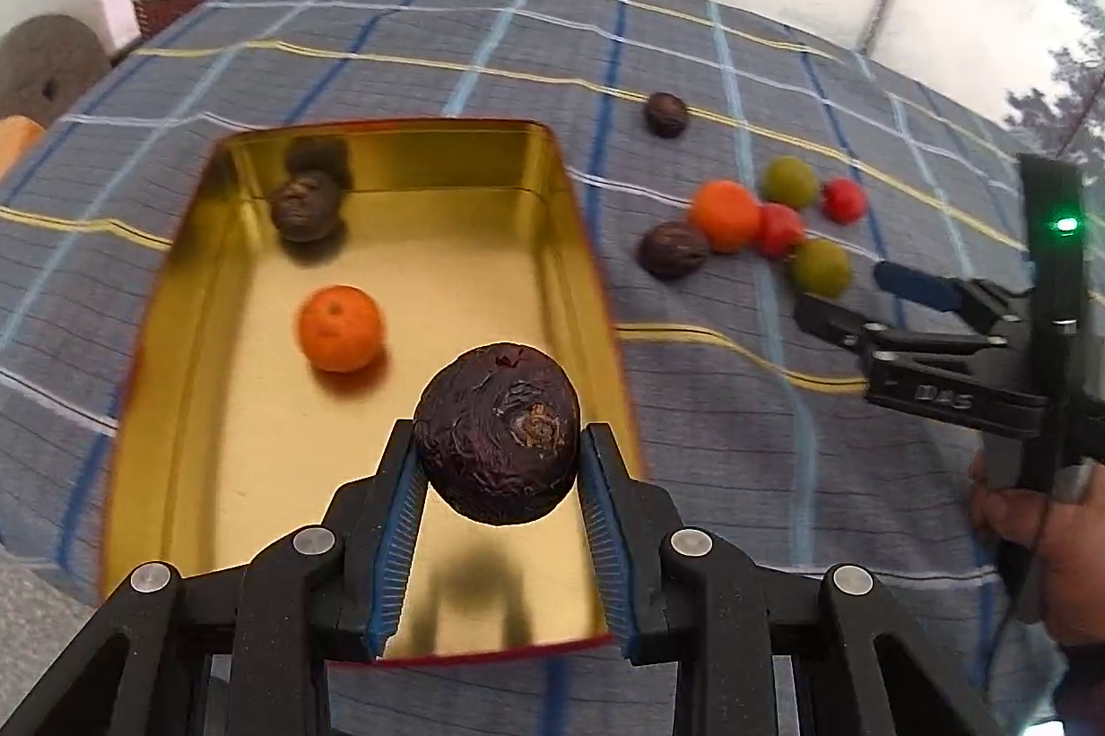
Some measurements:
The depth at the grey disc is 111.3 centimeters.
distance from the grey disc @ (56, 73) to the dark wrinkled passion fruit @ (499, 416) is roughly 175.2 centimeters
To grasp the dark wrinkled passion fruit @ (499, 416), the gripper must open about 3.3 centimeters.
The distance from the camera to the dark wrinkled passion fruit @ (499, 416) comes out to 10.7 centimeters.
